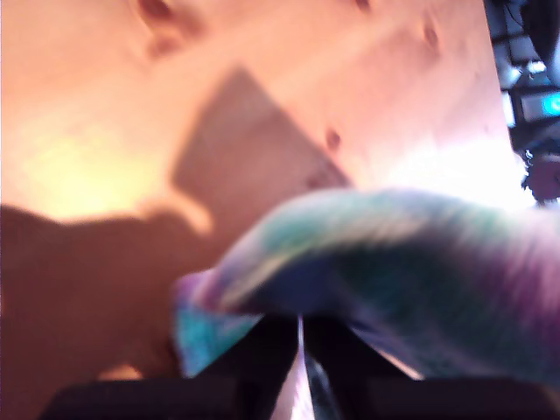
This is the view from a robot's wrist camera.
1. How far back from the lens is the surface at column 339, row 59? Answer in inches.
10.3 in
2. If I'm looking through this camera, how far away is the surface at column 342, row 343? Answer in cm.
9.2 cm
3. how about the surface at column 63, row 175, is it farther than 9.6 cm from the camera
yep
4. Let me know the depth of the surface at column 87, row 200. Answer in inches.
5.9 in
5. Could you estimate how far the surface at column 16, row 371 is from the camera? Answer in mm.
135 mm
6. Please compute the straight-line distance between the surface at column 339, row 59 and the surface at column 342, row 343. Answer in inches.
8.5 in
